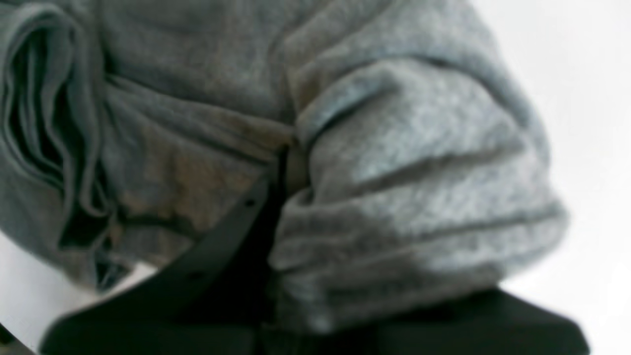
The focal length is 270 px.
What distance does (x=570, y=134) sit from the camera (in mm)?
154

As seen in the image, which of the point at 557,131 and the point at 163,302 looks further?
the point at 557,131

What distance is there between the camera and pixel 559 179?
159 mm

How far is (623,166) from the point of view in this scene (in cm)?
15.4

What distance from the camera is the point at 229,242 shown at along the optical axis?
0.068 metres

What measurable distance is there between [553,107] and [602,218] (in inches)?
2.96

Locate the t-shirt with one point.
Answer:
[419,172]

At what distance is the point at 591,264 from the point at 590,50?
0.127 m

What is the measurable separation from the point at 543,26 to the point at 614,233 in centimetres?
13.1

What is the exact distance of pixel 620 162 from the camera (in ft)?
0.503

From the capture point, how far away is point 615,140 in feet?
0.497

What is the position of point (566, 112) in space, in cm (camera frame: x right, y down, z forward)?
(14.4, -3.8, 15.3)

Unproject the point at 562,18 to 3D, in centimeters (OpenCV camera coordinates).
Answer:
(13.7, -8.8, 14.6)

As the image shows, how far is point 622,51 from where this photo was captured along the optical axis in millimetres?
145

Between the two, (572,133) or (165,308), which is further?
(572,133)

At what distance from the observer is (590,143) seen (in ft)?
0.504

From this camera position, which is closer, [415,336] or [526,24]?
[415,336]

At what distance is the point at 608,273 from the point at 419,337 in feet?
0.708
